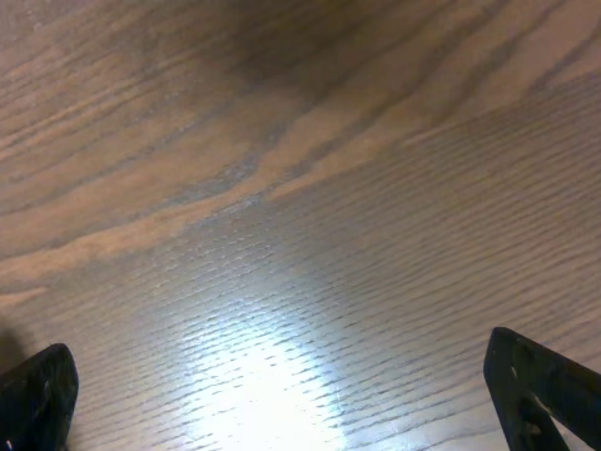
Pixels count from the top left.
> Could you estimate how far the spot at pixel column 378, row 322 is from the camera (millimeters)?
It's 225 mm away.
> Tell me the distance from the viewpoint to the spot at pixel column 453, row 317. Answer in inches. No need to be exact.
The spot at pixel column 453, row 317 sits about 9 in away.
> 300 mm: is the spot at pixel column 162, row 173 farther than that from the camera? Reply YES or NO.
NO
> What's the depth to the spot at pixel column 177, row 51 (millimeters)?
208 mm.
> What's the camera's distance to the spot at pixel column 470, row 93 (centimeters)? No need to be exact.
Roughly 21 cm.
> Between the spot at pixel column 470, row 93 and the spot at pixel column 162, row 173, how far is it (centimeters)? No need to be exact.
17 cm or so.
